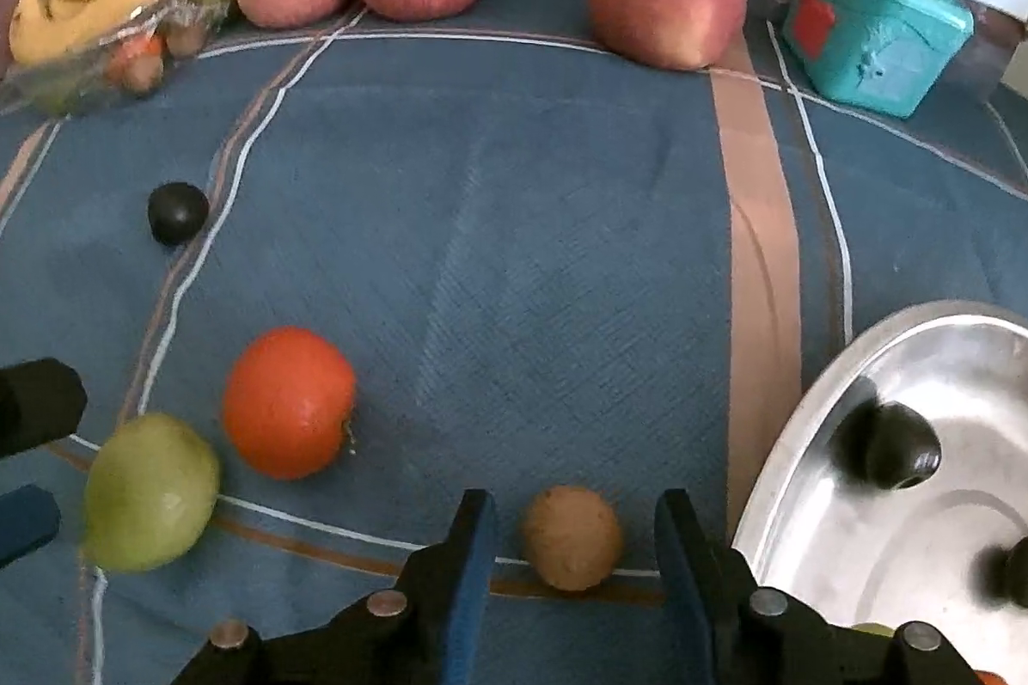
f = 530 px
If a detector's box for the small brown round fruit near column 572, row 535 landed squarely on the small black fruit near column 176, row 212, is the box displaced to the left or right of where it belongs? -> left
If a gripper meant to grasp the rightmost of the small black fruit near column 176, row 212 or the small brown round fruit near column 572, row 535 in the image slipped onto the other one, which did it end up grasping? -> the small black fruit
